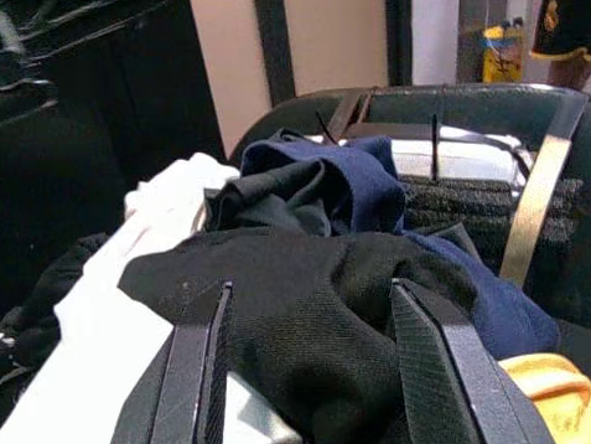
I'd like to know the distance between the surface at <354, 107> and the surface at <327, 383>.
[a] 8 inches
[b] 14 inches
b
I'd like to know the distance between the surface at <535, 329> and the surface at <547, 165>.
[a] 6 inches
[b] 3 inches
a
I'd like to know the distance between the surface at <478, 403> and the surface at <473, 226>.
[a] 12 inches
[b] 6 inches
a
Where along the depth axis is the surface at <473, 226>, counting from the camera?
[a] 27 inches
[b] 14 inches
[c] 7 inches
b
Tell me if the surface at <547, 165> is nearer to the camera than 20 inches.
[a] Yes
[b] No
a
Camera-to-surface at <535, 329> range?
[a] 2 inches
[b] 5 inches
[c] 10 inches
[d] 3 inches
c
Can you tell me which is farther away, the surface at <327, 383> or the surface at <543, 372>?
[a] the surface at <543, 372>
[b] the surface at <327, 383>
a
